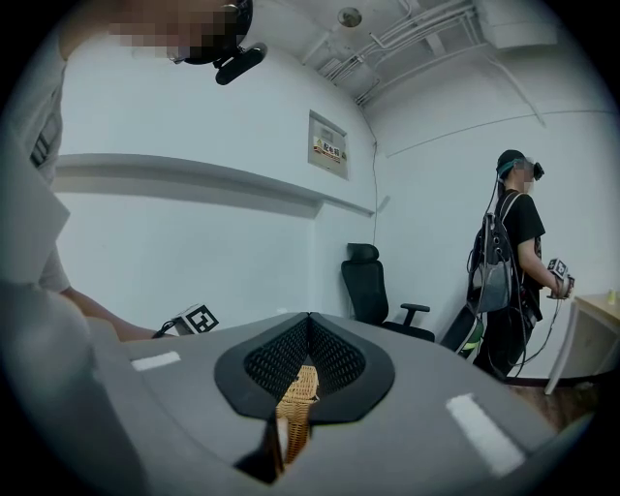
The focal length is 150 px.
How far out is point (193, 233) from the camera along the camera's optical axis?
633 millimetres

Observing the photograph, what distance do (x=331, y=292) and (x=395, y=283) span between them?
0.677 metres

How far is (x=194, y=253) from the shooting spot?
63.3cm

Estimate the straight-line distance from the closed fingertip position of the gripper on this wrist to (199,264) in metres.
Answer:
0.794

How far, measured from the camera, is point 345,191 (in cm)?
111.5

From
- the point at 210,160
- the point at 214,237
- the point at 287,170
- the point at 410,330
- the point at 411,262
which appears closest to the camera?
the point at 210,160

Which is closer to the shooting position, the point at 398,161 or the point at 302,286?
the point at 302,286

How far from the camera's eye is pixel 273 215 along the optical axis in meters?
0.920

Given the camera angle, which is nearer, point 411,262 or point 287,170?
point 287,170

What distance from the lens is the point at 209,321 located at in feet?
0.762

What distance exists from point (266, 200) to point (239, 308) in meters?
0.687

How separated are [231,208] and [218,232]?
15.0cm

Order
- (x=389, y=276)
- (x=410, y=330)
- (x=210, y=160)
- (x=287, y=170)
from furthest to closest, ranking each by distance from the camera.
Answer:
1. (x=389, y=276)
2. (x=410, y=330)
3. (x=287, y=170)
4. (x=210, y=160)

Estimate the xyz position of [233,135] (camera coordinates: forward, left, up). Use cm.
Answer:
(61.3, 40.9, 57.1)

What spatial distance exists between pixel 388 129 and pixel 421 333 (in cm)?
200.5

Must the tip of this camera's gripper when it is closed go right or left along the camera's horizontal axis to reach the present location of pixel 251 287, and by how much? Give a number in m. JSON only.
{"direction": "left", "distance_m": 0.352}

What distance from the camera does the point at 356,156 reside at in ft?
4.114

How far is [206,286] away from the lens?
66.3 cm

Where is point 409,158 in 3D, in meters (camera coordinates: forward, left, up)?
(1.143, -0.953, 0.825)

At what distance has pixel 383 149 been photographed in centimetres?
136.1

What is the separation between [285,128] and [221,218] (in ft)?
2.297

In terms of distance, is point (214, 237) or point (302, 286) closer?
point (214, 237)

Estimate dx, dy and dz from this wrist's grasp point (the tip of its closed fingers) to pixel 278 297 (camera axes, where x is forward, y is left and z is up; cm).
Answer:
(81.8, 21.2, -31.3)

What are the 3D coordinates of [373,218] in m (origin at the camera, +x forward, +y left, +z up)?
(1.437, -0.646, 0.256)

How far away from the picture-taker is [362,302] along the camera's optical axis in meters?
0.983

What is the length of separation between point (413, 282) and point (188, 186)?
1.766 meters

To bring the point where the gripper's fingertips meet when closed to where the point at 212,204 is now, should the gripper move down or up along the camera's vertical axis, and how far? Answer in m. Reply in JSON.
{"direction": "up", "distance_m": 0.262}
